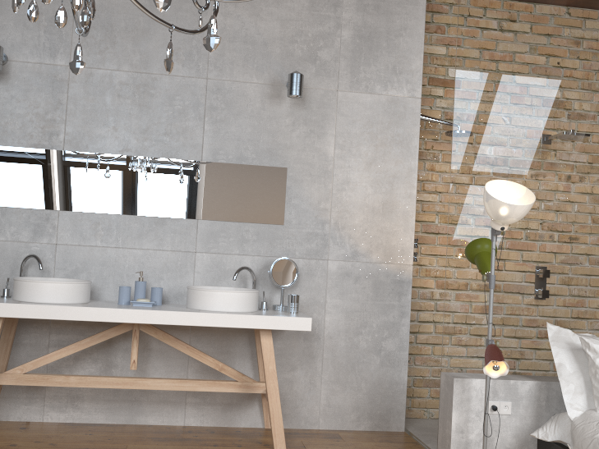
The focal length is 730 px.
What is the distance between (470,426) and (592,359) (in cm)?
74

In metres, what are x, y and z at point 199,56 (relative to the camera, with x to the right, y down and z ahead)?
(-0.65, -1.09, 4.72)

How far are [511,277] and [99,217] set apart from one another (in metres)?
2.55

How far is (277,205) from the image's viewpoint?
187 inches

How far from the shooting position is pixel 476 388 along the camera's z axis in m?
4.04

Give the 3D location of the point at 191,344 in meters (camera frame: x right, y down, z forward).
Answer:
(-0.69, 0.76, 4.64)

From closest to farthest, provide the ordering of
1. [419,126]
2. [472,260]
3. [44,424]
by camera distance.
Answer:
[472,260]
[44,424]
[419,126]

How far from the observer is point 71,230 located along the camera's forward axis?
4561mm

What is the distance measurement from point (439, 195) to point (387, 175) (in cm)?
67

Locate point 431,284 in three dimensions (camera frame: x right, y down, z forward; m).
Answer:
(0.97, 0.44, 5.33)

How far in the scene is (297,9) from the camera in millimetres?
4832

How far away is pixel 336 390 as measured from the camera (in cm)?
477

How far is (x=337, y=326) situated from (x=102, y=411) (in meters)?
1.58

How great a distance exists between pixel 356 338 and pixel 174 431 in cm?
130

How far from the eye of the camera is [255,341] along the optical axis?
15.2 ft

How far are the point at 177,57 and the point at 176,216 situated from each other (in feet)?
3.39

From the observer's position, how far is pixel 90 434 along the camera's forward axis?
4262 millimetres

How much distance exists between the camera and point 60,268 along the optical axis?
4.54 m

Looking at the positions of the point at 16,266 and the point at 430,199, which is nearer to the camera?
the point at 16,266

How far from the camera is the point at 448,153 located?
540cm

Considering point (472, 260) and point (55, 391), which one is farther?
point (55, 391)

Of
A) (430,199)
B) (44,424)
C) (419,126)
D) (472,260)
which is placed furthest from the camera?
(430,199)
